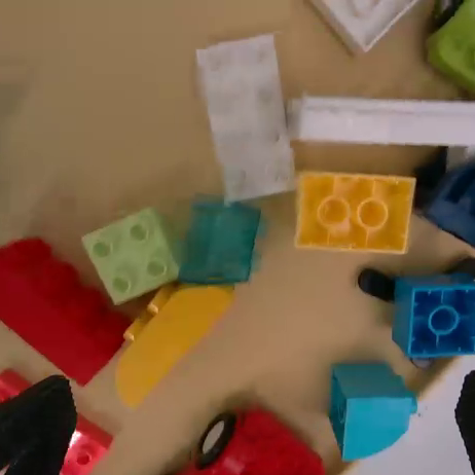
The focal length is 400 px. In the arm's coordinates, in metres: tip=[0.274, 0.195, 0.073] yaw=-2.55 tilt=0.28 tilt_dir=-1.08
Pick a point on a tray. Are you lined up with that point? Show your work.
Tray: pixel (288, 320)
Spot straight below the gripper: (261, 283)
Gap right in the image ≈ 0.013 m
Gap up in the image ≈ -0.020 m
Image right, in the arm's axes = (cos(yaw), sin(yaw)) = (cos(-2.55), sin(-2.55)) = (-0.830, -0.558)
Image up, in the arm's axes = (-sin(yaw), cos(yaw)) = (0.558, -0.830)
Move = gap right × image right + gap up × image up = 0.013 × (-0.830, -0.558) + (-0.020) × (0.558, -0.830) = (-0.022, 0.009) m
New position = tip + move = (0.274, 0.195) + (-0.022, 0.009) = (0.252, 0.204) m
Distance to move = √((-0.022)² + 0.009²) = 0.024 m
Lined up (within 0.02 m)? 0.024 ≥ 0.02, so no
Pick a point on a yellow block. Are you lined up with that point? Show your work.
Yellow block: pixel (355, 213)
Spot straight below the gripper: (261, 283)
Gap right in the image ≈ 0.039 m
Gap up in the image ≈ 0.036 m
Image right, in the arm's axes = (cos(yaw), sin(yaw)) = (cos(-2.55), sin(-2.55)) = (-0.830, -0.558)
Image up, in the arm's axes = (-sin(yaw), cos(yaw)) = (0.558, -0.830)
Move = gap right × image right + gap up × image up = 0.039 × (-0.830, -0.558) + 0.036 × (0.558, -0.830) = (-0.012, -0.052) m
New position = tip + move = (0.274, 0.195) + (-0.012, -0.052) = (0.262, 0.143) m
Distance to move = √((-0.012)² + (-0.052)²) = 0.053 m
Lined up (within 0.02 m)? 0.053 ≥ 0.02, so no
